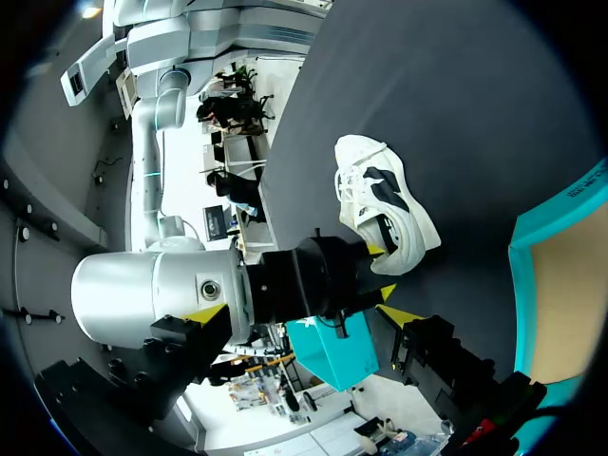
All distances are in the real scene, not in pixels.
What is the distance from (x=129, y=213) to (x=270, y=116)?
9.298 feet

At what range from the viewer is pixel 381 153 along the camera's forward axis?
1.017 ft

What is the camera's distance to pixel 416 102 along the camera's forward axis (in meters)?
0.24

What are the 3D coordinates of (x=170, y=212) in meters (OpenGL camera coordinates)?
(-2.337, 0.368, -3.007)

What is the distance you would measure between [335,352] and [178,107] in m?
0.82

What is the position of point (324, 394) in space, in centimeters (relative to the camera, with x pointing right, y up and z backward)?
(29.3, -212.6, -199.7)

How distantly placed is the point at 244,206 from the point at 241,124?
1637 mm

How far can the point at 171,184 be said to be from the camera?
314.6cm

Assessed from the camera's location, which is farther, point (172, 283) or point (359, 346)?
point (359, 346)

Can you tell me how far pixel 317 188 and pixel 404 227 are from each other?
1.209 ft

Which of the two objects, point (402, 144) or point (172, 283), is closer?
point (172, 283)

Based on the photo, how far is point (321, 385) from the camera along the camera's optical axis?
221.3 cm

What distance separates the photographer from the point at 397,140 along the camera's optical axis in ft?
0.99

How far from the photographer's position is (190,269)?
14.5 centimetres

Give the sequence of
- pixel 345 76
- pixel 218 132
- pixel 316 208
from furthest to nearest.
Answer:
pixel 218 132 → pixel 316 208 → pixel 345 76

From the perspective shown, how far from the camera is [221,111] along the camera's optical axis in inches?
101.41

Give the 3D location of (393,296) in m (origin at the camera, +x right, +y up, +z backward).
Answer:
(0.199, -0.138, -0.388)

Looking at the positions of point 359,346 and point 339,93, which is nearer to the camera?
point 339,93

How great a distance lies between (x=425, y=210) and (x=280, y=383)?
124.09 inches

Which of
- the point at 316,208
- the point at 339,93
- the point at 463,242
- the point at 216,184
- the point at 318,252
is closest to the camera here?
the point at 318,252

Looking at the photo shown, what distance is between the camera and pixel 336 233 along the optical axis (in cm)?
55.3

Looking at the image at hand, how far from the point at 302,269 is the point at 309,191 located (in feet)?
1.63

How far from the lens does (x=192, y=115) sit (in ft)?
12.28
